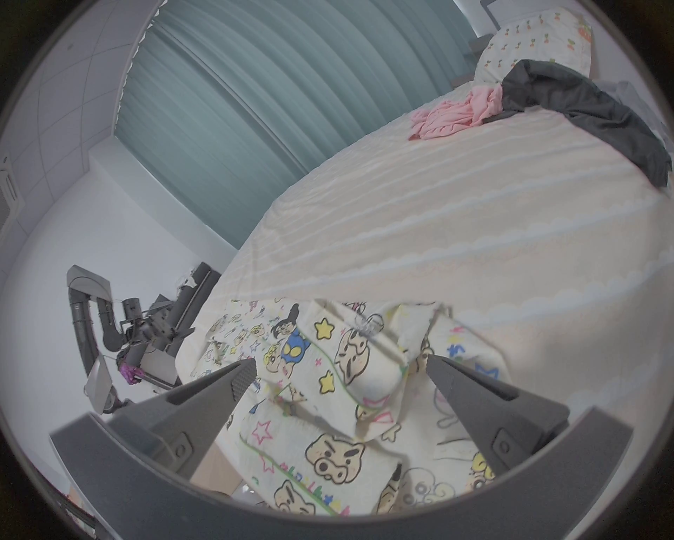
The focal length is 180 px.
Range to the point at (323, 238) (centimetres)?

~39.3 centimetres

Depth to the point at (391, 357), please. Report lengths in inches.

~4.7 inches

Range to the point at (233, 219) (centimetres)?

~201.8 centimetres

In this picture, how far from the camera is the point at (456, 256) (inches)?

~6.7 inches

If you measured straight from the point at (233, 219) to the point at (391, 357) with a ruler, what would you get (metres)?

~2.411 metres

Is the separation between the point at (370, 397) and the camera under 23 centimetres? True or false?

true

